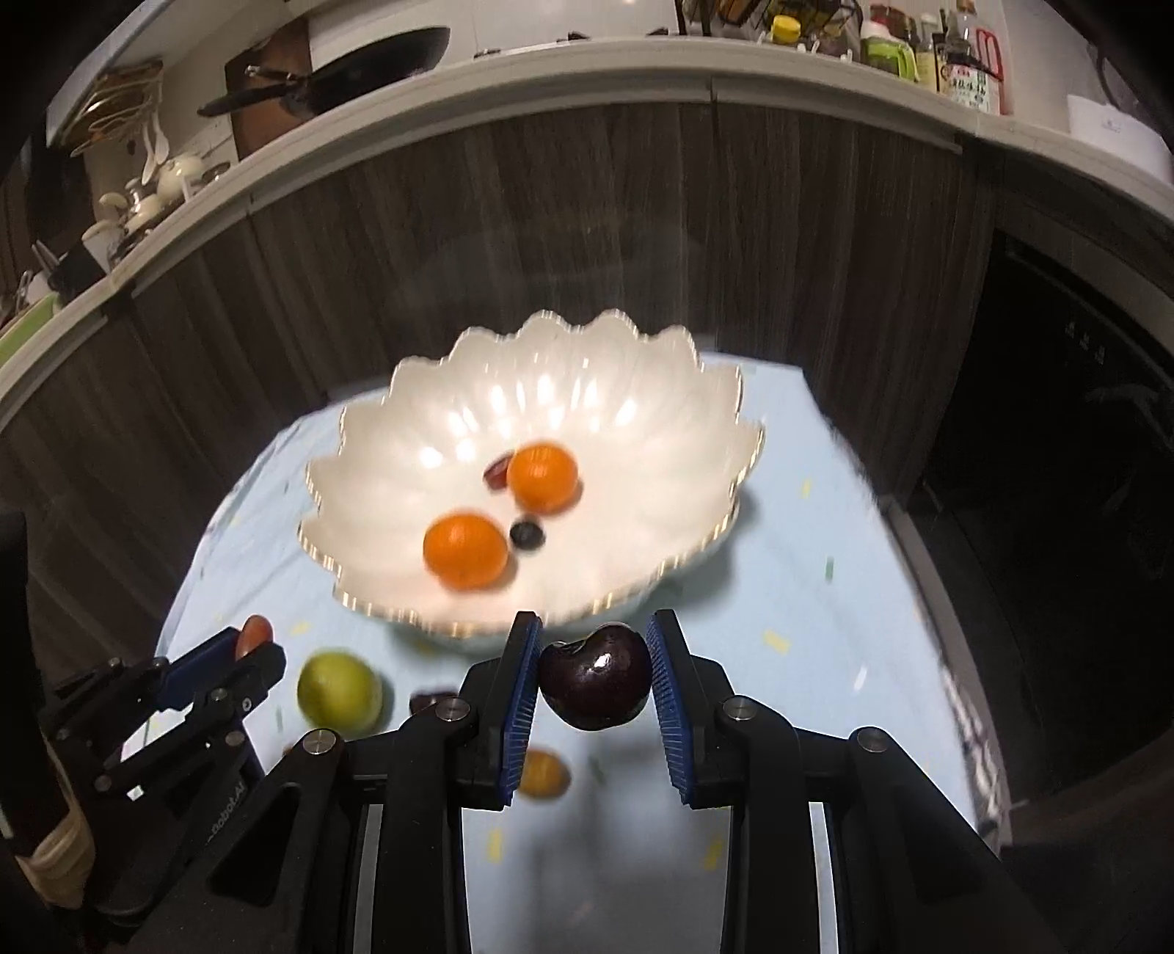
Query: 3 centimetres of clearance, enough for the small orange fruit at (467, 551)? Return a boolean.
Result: false
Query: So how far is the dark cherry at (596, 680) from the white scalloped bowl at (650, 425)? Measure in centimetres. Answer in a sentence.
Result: The segment joining the dark cherry at (596, 680) and the white scalloped bowl at (650, 425) has a length of 25.0 centimetres.
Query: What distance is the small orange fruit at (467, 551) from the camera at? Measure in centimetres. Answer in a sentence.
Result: The small orange fruit at (467, 551) lies at roughly 23.4 centimetres from the camera.
